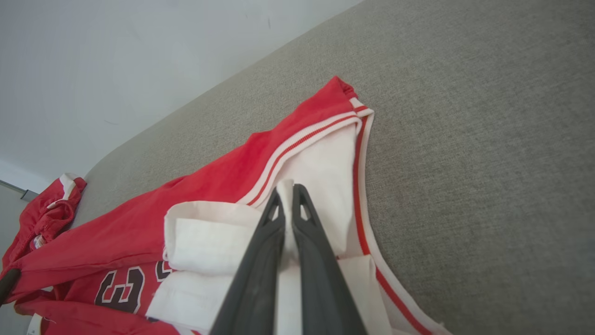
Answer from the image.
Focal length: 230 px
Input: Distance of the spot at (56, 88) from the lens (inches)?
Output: 22.1 inches
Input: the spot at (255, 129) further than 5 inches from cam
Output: Yes
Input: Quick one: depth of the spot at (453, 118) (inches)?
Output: 5.2 inches
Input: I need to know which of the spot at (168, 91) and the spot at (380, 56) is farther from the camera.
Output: The spot at (168, 91)
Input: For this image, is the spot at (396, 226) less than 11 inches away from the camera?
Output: Yes
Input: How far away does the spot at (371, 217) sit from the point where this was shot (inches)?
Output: 4.9 inches
